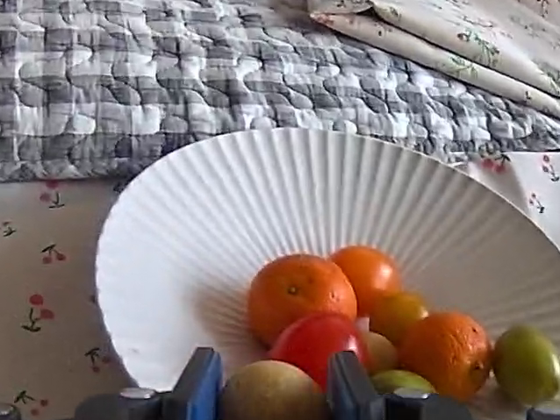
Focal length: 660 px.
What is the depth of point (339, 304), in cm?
24.8
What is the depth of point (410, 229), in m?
0.32
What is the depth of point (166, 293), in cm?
25.2
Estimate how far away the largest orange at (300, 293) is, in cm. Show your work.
Physical size ≈ 4.1 cm
Edge pixels: (247, 309), (348, 279)
Size in the image = √((348 - 247)² + (309 - 279)²) = 105 px
Depth = focal length × physical size / size in the image = 660 × 4.1 / 105 = 25.8 cm
